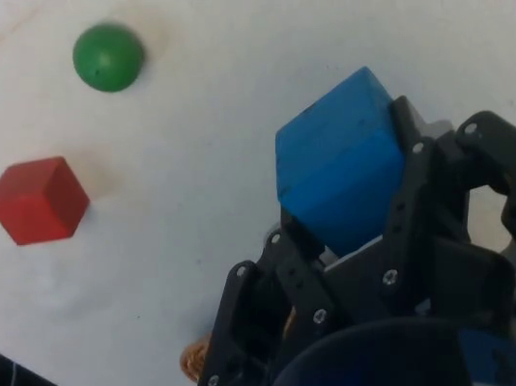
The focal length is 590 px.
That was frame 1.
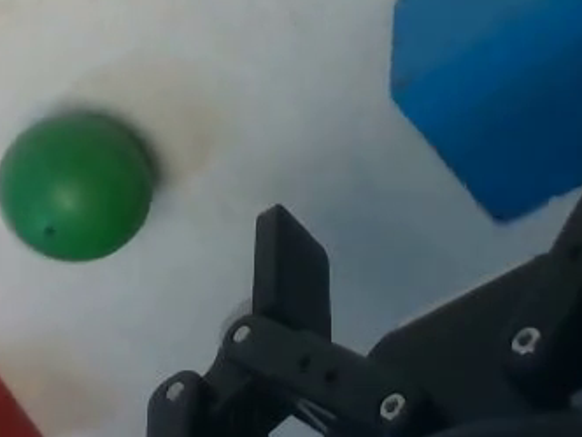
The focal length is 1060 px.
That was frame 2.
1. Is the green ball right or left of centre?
left
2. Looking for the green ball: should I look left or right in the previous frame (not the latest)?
left
